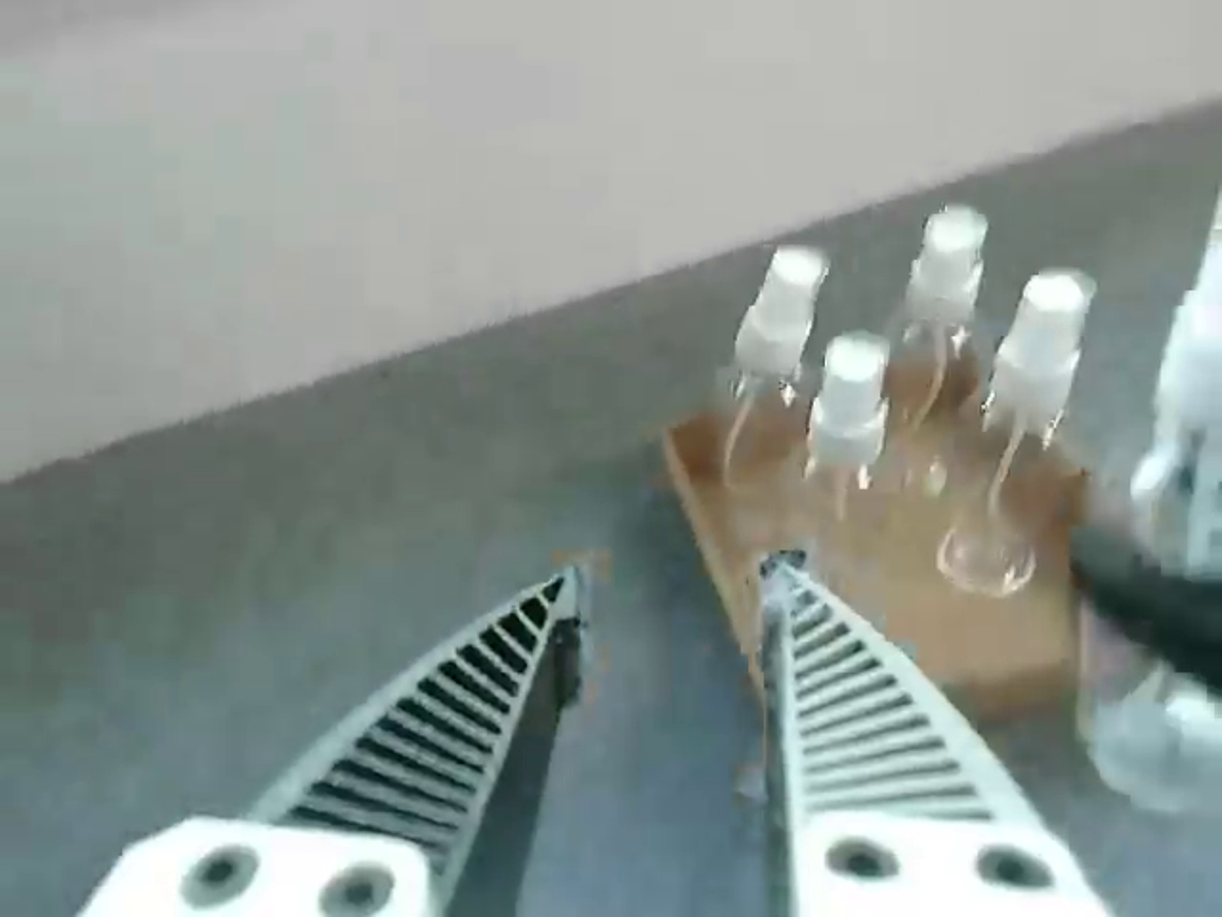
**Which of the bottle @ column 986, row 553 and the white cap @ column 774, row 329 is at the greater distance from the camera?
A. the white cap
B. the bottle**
B. the bottle

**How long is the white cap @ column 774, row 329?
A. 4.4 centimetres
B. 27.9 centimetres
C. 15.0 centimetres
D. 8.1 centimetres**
A. 4.4 centimetres

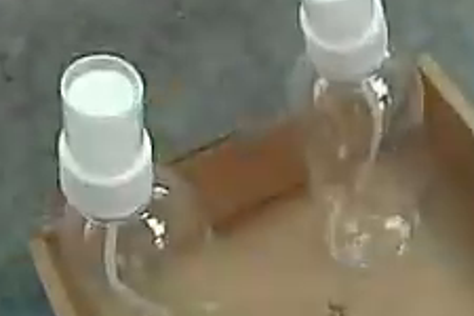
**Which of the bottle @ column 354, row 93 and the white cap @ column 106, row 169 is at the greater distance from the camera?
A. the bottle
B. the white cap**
A. the bottle

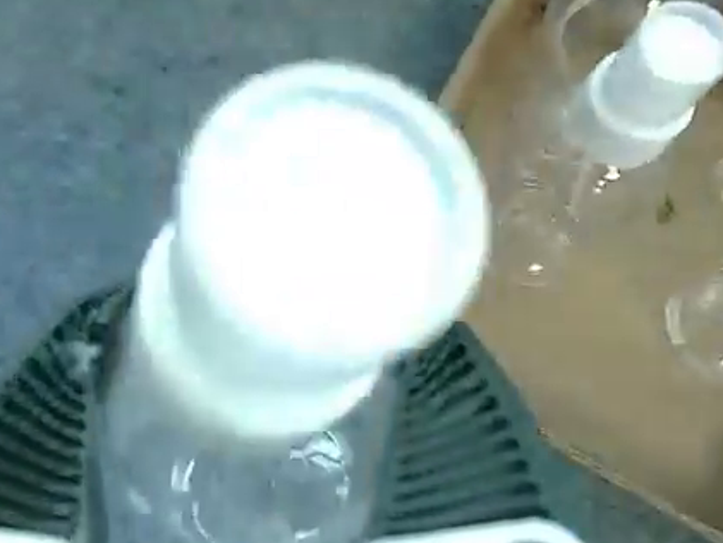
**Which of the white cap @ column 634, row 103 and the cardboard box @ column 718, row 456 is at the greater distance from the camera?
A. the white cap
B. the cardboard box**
B. the cardboard box

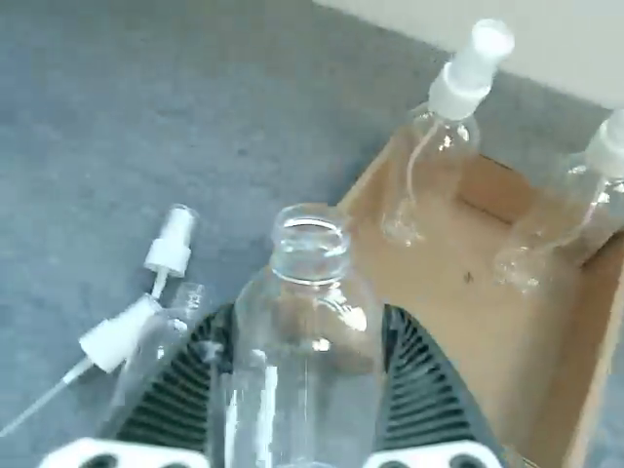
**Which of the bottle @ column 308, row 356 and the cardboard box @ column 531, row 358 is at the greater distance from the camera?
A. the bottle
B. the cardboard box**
B. the cardboard box

